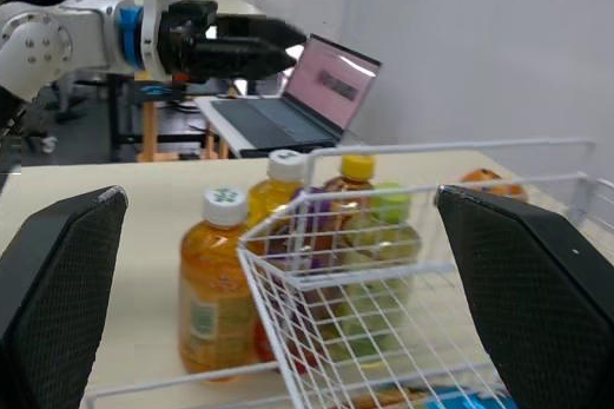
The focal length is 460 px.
How wide must the gripper open to fit around the cap near [225, 205]?
Answer: Best guess: 3.1 cm.
